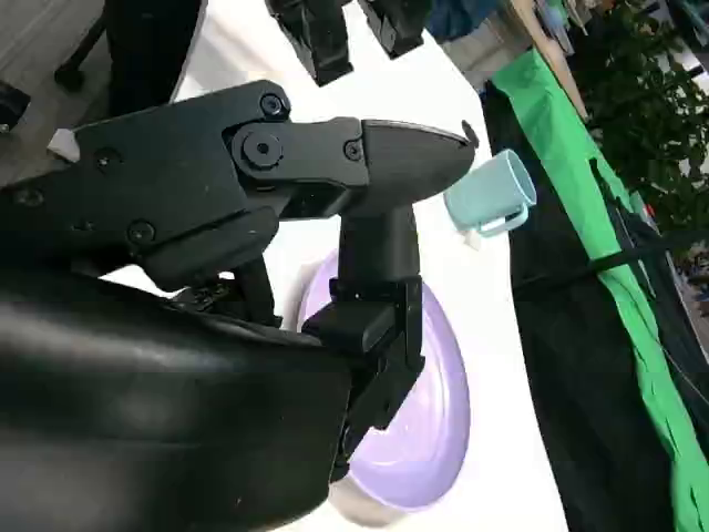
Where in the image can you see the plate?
(432, 444)

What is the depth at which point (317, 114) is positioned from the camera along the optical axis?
40.8cm

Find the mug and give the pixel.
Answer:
(493, 194)
